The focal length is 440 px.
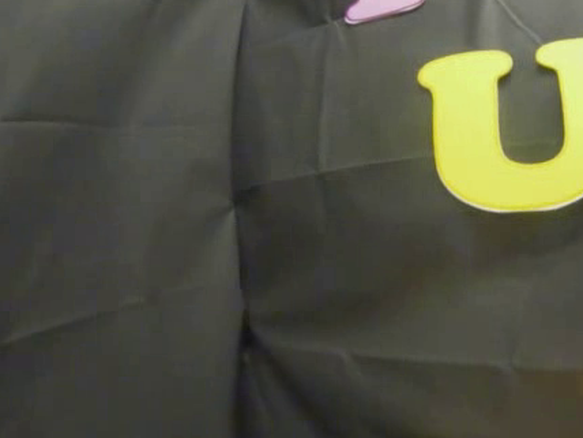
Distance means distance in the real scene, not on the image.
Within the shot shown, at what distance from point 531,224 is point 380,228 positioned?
11.87 inches

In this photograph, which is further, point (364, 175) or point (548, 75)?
point (364, 175)

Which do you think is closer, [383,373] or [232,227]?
[383,373]

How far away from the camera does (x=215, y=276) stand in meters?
1.070

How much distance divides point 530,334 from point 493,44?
27.82 inches

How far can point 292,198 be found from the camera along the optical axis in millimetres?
1049

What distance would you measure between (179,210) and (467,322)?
0.735 meters

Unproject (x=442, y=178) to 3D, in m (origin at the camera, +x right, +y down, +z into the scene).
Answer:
(0.281, -0.092, 0.793)

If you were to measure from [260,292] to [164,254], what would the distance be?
0.262m

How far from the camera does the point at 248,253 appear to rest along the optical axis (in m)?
1.117

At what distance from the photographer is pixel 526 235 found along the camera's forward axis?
0.647m

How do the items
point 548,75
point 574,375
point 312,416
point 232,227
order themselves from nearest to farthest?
point 574,375, point 548,75, point 312,416, point 232,227

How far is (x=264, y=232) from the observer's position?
42.83 inches

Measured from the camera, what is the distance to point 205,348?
0.971 metres

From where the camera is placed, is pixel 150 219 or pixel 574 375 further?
pixel 150 219

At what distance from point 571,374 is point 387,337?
0.359m

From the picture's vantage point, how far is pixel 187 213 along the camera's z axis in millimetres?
1080

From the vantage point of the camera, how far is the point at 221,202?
1175mm

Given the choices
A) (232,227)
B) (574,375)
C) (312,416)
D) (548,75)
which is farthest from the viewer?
(232,227)

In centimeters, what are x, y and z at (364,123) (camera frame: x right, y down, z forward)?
(15.1, -24.5, 96.7)

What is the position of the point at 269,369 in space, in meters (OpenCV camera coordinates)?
(-0.074, 0.393, 1.000)

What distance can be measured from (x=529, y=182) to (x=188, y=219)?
2.566 ft

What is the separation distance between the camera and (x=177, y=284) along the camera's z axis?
0.985 metres
